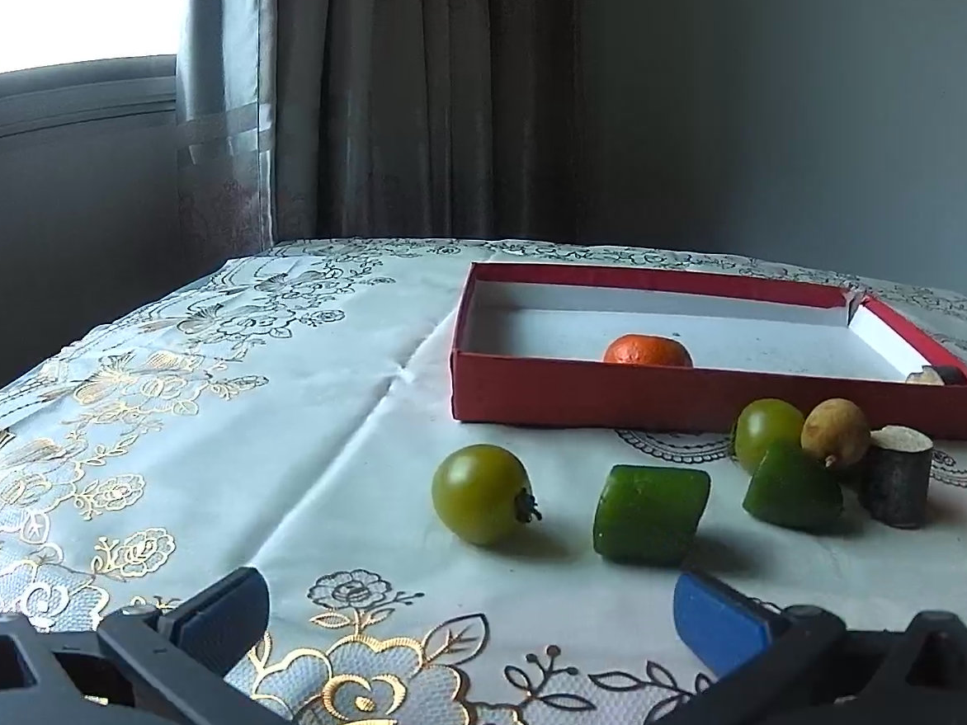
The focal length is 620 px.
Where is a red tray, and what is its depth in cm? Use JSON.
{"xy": [655, 402], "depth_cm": 27.3}
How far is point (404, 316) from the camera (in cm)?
43.9
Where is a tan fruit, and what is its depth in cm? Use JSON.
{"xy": [834, 432], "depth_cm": 20.9}
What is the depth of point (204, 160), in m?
0.739
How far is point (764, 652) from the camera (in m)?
0.080
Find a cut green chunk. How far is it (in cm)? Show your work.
Position in the image: (648, 513)
Edges: (646, 566), (655, 467)
Size in pixels = √((655 − 646)² + (566 − 467)²) = 99 px
Real size ≈ 3.3 cm
Distance = focal length × real size / size in pixels = 620 × 3.3 / 99 = 20.7 cm
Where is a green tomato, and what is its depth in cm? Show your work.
Position in the image: (482, 494)
Edges: (460, 449), (505, 539)
Size in pixels = √((505 − 460)² + (539 − 449)²) = 101 px
Real size ≈ 3.3 cm
Distance = focal length × real size / size in pixels = 620 × 3.3 / 101 = 20.3 cm
